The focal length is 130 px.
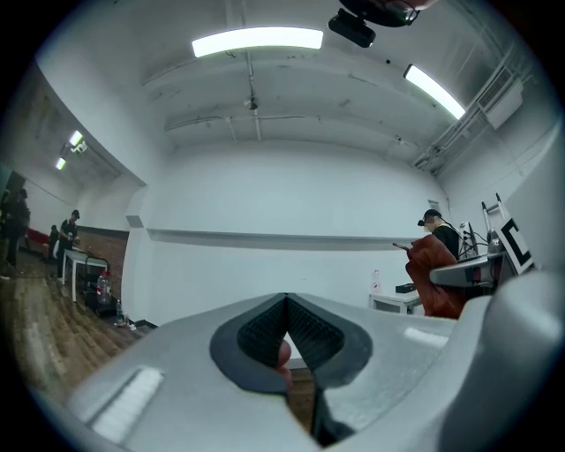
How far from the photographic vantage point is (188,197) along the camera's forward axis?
1517 millimetres

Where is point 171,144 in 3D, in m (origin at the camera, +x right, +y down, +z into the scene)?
(-1.964, -1.436, 1.691)

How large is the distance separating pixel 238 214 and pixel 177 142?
194.4 cm

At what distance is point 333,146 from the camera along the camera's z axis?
6.292 feet

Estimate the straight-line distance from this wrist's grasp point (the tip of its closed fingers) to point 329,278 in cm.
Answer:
153.4

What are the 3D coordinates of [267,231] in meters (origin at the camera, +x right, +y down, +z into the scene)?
(-0.185, 0.060, 1.428)

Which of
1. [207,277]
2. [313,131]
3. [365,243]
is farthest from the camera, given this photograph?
[313,131]

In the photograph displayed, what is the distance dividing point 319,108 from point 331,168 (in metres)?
0.915

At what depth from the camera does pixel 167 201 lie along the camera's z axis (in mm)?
1486

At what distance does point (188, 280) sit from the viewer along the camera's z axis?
1346 millimetres

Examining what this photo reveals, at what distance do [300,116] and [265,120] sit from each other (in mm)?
501

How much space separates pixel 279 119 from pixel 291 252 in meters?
1.816

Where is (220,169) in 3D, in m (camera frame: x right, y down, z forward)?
(-0.890, -0.800, 1.669)

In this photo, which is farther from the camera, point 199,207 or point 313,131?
point 313,131

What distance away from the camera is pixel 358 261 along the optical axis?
151.1 cm

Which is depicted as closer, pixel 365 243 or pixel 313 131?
pixel 365 243

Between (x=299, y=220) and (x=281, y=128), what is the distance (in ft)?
4.669

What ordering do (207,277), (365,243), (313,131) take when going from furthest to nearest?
(313,131), (365,243), (207,277)

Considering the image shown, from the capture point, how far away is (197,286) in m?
1.335

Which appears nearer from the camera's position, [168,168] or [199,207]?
[199,207]

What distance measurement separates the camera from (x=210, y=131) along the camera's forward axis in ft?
5.464

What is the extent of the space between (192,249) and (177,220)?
41.2cm

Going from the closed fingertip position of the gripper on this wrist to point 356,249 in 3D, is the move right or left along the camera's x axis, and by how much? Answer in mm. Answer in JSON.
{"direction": "right", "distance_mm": 908}

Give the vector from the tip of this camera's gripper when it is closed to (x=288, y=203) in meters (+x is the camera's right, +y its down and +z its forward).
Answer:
(0.041, -0.321, 1.434)

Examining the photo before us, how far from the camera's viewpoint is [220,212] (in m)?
1.472

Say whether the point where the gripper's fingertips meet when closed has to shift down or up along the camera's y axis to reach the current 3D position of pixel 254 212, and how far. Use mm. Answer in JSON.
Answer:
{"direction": "up", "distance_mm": 213}

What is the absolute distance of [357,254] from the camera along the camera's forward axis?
1.537 metres
